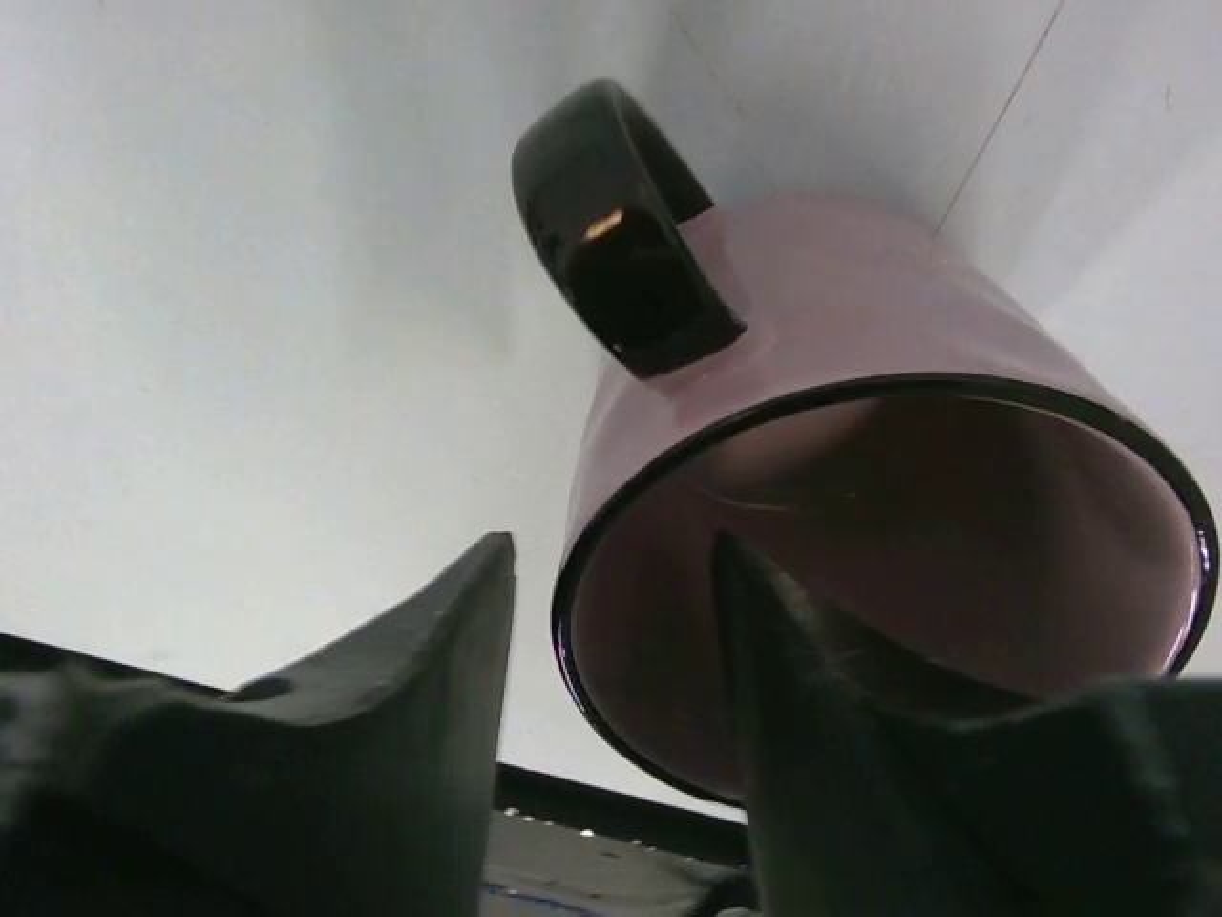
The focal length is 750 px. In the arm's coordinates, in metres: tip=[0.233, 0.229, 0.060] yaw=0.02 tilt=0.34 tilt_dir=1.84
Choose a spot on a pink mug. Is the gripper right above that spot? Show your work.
Pink mug: at (825, 392)
Spot straight below the gripper: (613, 547)
Offset right in the picture ≈ 0.028 m
Offset up in the picture ≈ 0.057 m
Picture right, in the arm's axes = (cos(yaw), sin(yaw)) = (cos(0.02), sin(0.02)) = (1.000, 0.020)
Picture up, in the arm's axes = (-sin(yaw), cos(yaw)) = (-0.020, 1.000)
Move = offset right · picture right + offset up · picture up = 0.028 · (1.000, 0.020) + 0.057 · (-0.020, 1.000) = (0.027, 0.058) m
New position = tip + move = (0.233, 0.229) + (0.027, 0.058) = (0.260, 0.287) m
Distance to move = √(0.027² + 0.058²) = 0.064 m
Lined up (within 0.02 m)? 0.064 ≥ 0.02, so no
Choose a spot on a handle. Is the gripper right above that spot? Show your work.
Handle: at (604, 191)
Spot straight below the gripper: (613, 547)
Offset right in the picture ≈ 0.002 m
Offset up in the picture ≈ 0.075 m
Picture right, in the arm's axes = (cos(yaw), sin(yaw)) = (cos(0.02), sin(0.02)) = (1.000, 0.020)
Picture up, in the arm's axes = (-sin(yaw), cos(yaw)) = (-0.020, 1.000)
Move = offset right · picture right + offset up · picture up = 0.002 · (1.000, 0.020) + 0.075 · (-0.020, 1.000) = (0.001, 0.075) m
New position = tip + move = (0.233, 0.229) + (0.001, 0.075) = (0.234, 0.304) m
Distance to move = √(0.001² + 0.075²) = 0.075 m
Lined up (within 0.02 m)? 0.075 ≥ 0.02, so no
